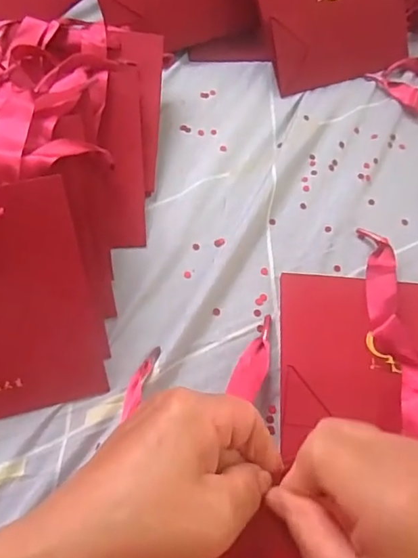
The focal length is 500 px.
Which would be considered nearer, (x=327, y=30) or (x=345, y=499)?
(x=345, y=499)

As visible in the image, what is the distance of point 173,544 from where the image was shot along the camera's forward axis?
20.0 cm

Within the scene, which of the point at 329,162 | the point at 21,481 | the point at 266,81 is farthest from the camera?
the point at 266,81

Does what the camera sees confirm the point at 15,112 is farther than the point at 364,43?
No

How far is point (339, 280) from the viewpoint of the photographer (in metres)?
0.365

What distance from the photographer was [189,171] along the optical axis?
40.5cm

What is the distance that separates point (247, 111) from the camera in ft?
1.468

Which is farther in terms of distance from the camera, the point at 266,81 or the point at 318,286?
the point at 266,81

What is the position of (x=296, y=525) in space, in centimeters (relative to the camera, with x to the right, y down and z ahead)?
(4.0, 11.2, 23.6)

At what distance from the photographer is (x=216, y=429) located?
0.227 metres

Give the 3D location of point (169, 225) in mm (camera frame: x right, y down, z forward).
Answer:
(-31, -41, 381)

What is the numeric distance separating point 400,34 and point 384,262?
0.254 meters

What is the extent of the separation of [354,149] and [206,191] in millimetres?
137

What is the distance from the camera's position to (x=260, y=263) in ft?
1.219

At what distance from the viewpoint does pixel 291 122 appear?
1.443 feet

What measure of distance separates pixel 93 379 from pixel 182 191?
16.3cm

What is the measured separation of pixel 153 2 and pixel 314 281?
30.9 centimetres

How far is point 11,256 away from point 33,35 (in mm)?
221

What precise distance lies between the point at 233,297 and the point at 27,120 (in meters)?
0.180

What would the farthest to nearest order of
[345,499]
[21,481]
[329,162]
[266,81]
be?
[266,81] → [329,162] → [21,481] → [345,499]

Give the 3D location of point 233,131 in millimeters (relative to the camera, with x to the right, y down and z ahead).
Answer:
(21, -130, 434)

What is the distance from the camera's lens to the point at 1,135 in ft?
0.927

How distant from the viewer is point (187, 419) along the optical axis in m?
0.222
